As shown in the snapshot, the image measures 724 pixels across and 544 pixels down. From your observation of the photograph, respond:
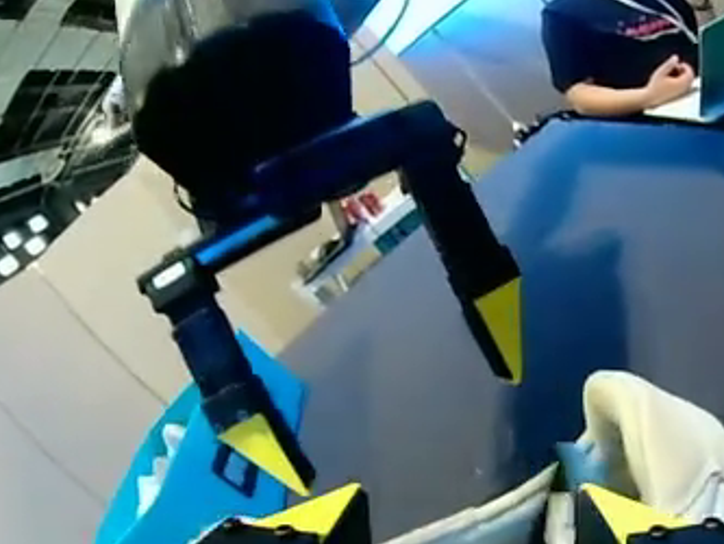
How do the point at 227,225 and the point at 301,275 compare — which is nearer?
the point at 227,225

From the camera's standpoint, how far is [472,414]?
0.352 metres

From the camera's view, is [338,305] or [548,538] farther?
[338,305]

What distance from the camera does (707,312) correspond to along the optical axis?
0.774 ft

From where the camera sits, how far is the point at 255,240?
17.5 centimetres

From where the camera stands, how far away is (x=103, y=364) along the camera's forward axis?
87.08 inches

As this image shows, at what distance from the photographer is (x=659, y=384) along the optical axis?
0.752ft

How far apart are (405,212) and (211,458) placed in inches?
53.00

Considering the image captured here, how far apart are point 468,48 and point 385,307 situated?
1585 mm

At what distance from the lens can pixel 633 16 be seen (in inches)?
39.17

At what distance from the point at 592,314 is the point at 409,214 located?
143.9cm

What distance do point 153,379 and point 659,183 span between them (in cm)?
256.3

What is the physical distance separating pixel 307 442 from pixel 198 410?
14.7 cm

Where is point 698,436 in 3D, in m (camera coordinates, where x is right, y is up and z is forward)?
(0.092, -0.046, 0.097)

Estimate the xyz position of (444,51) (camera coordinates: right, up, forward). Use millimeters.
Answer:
(322, 1004, 1895)

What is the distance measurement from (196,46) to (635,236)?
0.388 metres

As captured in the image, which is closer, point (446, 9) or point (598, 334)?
point (598, 334)

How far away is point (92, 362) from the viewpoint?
215.4 centimetres

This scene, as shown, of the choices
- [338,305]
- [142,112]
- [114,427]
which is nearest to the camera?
[142,112]

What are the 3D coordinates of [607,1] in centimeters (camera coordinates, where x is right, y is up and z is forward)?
(64.7, 81.7, 103.0)

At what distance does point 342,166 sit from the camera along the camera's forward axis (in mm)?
164

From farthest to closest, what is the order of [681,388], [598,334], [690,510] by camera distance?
[598,334], [681,388], [690,510]

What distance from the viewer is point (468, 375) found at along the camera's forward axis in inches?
15.81
